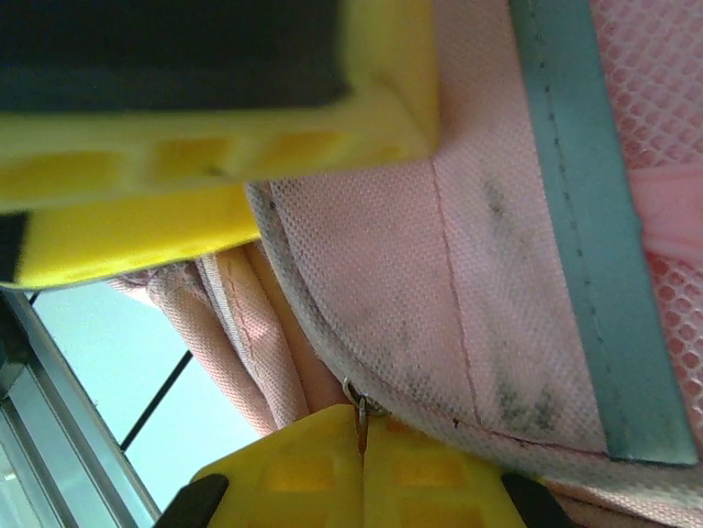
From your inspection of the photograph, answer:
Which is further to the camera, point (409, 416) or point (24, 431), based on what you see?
point (24, 431)

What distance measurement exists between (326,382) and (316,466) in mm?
45

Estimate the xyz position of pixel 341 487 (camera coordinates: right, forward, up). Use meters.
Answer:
(-0.001, 0.060, -0.031)

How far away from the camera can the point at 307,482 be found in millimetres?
68

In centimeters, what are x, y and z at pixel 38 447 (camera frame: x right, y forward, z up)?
(-15.6, 21.5, -8.9)

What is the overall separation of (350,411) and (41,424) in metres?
0.209

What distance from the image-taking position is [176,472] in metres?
0.178

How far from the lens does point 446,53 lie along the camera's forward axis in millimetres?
76

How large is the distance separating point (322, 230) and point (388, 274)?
14mm

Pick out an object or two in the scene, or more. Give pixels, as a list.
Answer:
- grey strip (593,220)

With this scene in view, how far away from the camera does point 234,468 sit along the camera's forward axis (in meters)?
0.066

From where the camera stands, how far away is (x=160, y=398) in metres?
0.185

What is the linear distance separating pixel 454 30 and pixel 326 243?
0.043 metres

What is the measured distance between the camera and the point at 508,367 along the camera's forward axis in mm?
77

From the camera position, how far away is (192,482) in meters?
0.063

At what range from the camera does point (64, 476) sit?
205 millimetres

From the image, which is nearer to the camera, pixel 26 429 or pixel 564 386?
pixel 564 386

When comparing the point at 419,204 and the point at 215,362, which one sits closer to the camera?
the point at 419,204
